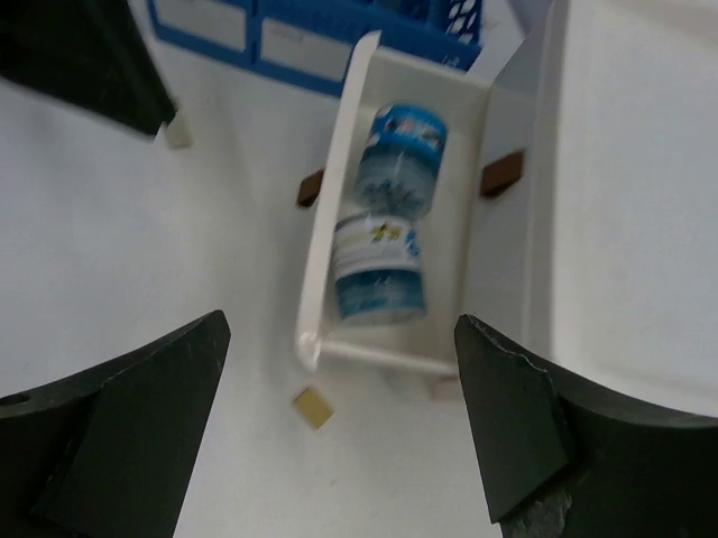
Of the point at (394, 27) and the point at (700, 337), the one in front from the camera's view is the point at (700, 337).
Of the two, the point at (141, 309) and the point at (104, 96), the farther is the point at (141, 309).
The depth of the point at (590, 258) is 229mm.
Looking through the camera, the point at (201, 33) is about 443mm away.
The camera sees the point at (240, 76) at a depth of 482mm.
